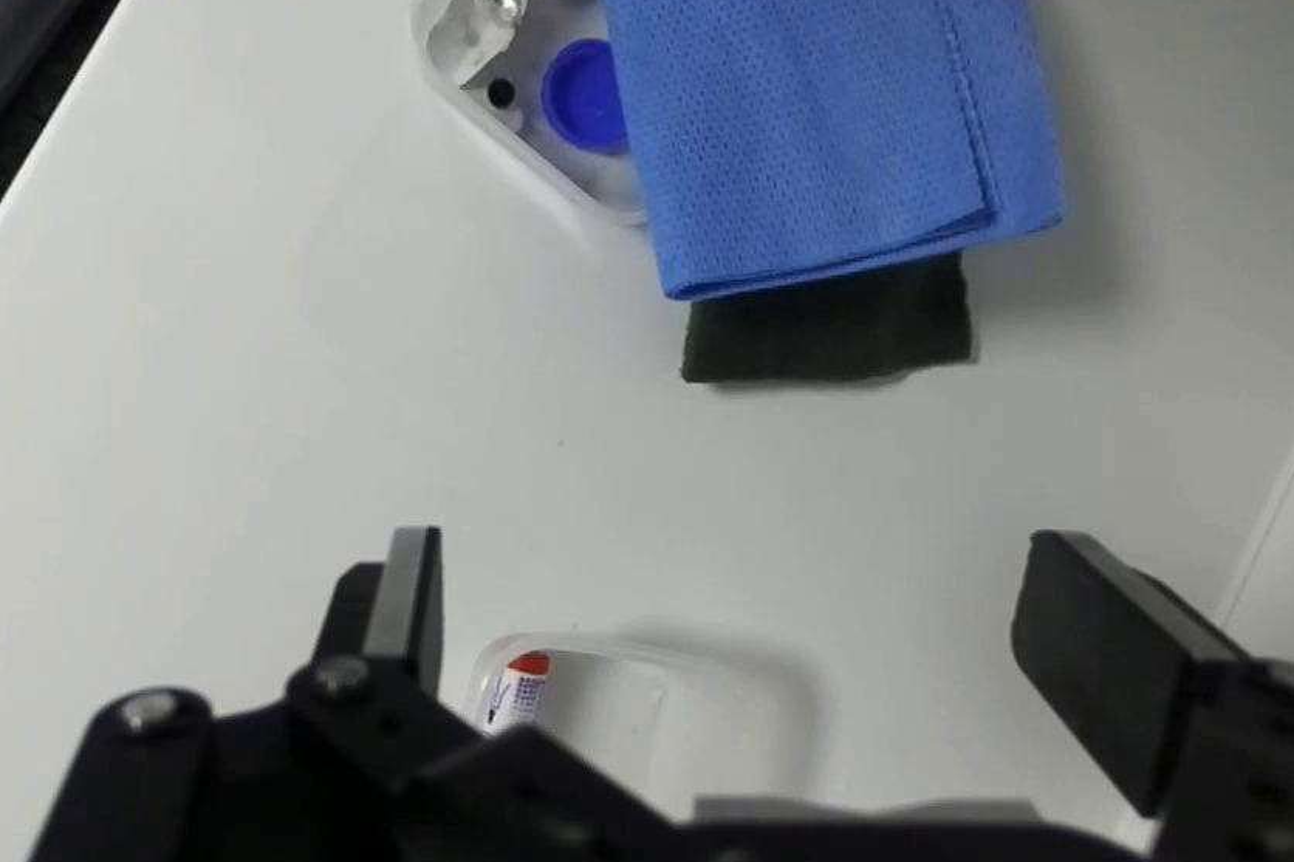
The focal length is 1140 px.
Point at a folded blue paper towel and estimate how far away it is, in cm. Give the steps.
Position in the image: (825, 85)
Endpoints: (618, 97), (1033, 26)
Size in the image = √((1033 - 618)² + (97 - 26)²) = 421 px
Real size ≈ 13.2 cm
Depth = focal length · real size / size in the image = 1140 · 13.2 / 421 = 35.7 cm
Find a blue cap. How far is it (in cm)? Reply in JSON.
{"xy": [582, 98], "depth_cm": 41.3}
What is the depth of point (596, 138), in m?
0.42
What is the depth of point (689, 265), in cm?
35.6
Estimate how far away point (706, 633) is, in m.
0.45
